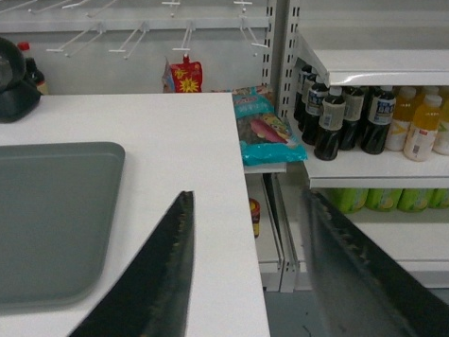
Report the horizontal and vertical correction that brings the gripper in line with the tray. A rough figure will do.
Left by 24 cm and down by 25 cm
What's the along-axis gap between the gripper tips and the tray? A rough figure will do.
22 cm
